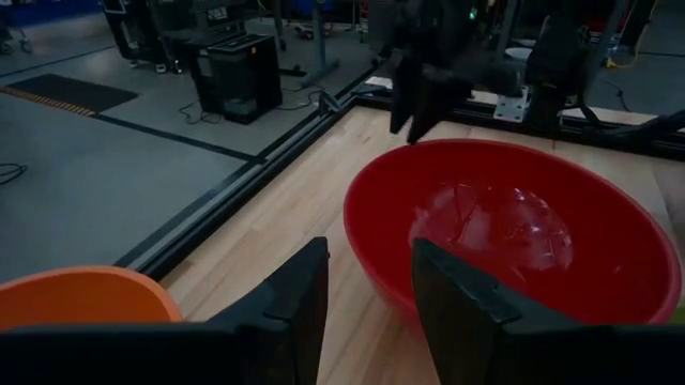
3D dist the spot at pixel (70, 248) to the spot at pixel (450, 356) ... 2.09 meters
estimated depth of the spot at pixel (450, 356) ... 0.08 meters
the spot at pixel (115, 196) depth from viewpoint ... 1.99 meters
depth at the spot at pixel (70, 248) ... 1.66 meters
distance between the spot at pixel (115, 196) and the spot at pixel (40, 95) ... 2.28 meters
